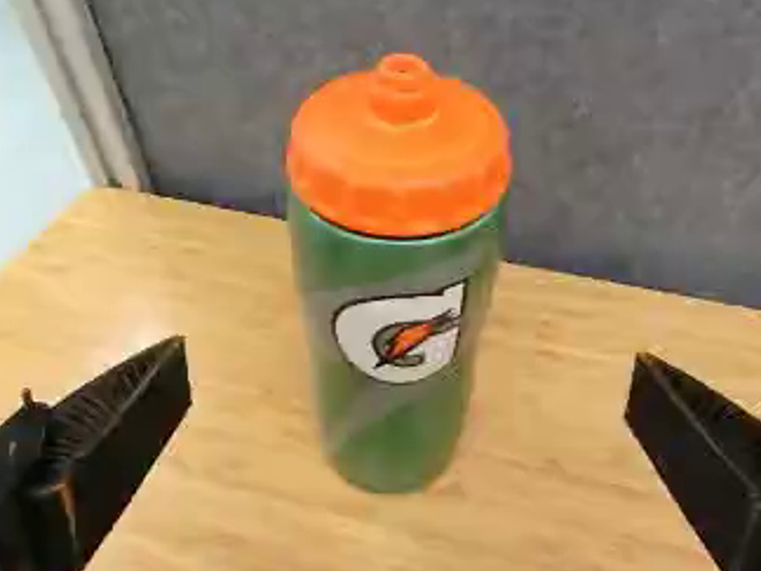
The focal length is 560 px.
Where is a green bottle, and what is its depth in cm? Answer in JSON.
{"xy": [398, 153], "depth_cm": 15.8}
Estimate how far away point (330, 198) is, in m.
0.16
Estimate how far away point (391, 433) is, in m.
0.24
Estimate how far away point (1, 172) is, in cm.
158.6
